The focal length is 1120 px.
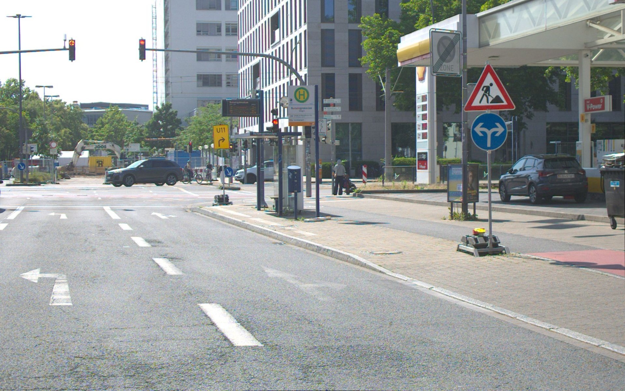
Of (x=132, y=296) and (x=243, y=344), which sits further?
(x=132, y=296)

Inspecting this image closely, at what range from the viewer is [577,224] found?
24.0m

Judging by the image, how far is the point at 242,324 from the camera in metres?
10.9

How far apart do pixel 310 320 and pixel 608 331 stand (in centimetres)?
293

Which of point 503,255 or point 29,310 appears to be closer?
point 29,310

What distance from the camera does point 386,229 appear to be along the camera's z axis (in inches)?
966

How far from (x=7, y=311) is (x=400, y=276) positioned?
246 inches

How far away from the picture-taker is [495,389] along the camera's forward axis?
7959 millimetres

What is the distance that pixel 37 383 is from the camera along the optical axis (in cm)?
792

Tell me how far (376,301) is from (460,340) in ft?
10.0

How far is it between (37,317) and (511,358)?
4861 mm

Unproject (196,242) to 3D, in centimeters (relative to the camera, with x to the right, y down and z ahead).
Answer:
(-237, 105, 2313)

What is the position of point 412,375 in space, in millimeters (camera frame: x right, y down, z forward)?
(781, 1390, 8506)

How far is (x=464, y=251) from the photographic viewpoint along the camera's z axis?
61.6 ft

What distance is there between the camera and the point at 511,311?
1216 centimetres

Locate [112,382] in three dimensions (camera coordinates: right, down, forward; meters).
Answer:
(-1.42, 1.36, 8.01)

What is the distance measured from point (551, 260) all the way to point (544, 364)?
7.88 meters

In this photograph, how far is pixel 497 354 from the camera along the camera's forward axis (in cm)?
940

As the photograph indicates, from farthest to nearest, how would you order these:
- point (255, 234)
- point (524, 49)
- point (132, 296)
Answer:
point (524, 49), point (255, 234), point (132, 296)

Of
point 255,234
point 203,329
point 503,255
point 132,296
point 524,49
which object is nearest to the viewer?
point 203,329

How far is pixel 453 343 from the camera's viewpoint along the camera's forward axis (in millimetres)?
9969

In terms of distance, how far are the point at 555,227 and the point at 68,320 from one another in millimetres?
14412

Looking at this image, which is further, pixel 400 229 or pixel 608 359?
pixel 400 229
